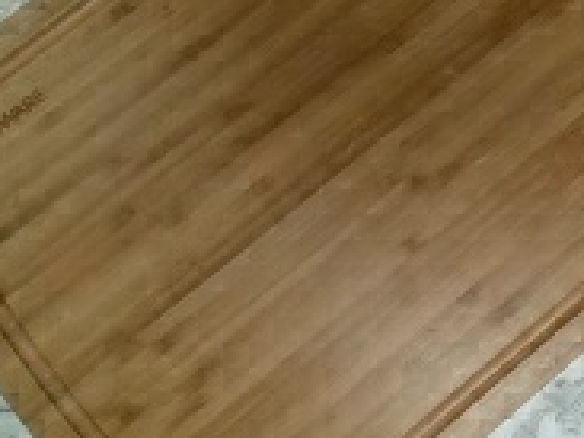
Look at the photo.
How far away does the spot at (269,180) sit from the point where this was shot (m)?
0.465m
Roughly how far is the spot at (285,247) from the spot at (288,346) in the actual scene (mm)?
45mm
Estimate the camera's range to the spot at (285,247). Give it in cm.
46.1cm
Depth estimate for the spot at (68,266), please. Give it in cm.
47.4cm
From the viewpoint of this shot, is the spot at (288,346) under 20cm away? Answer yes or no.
no
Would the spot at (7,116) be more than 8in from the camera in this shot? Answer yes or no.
yes
